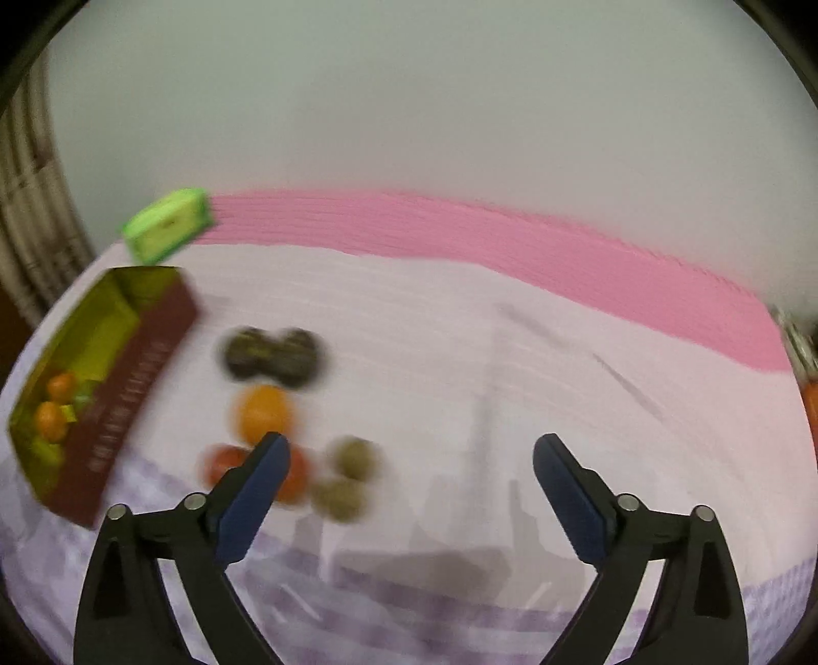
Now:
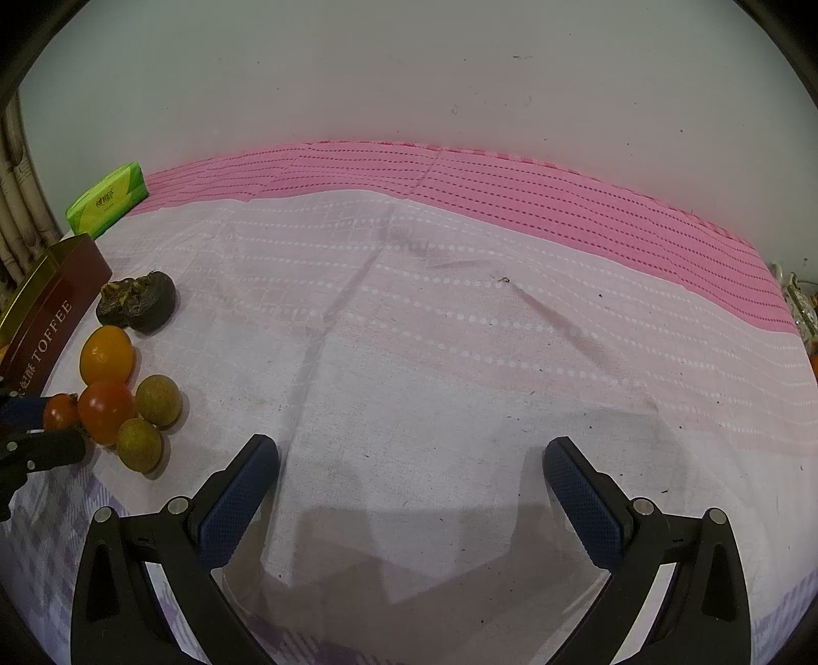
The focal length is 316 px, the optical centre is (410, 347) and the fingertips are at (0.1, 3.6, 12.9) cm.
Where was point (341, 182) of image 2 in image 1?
[446, 250]
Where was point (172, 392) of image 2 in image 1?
[378, 452]
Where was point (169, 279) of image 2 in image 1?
[321, 340]
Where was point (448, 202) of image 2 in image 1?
[537, 278]
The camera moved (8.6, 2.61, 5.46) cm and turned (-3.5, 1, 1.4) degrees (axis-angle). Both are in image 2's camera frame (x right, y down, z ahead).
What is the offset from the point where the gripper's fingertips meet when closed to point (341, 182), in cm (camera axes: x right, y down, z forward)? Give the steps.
Match in image 1: (446, 250)
Lens distortion: too large to triangulate
Depth by eye ≈ 24.0 cm
Right of the camera ≈ -5.9 cm
Down from the camera ≈ -14.1 cm
Offset = (right, down, depth) − fingertips = (-5.9, -14.1, 24.0) − (0.1, 3.6, 12.9) = (-6.0, -17.7, 11.1) cm
Between the fingers? no
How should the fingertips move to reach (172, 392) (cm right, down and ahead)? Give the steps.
Match in image 1: (378, 452)
Lens distortion: too large to triangulate
Depth by eye ≈ 10.9 cm
Right of the camera ≈ -10.5 cm
Down from the camera ≈ 2.0 cm
Offset = (right, down, depth) − fingertips = (-10.5, 2.0, 10.9) − (0.1, 3.6, 12.9) = (-10.6, -1.6, -2.0) cm
Between the fingers? no
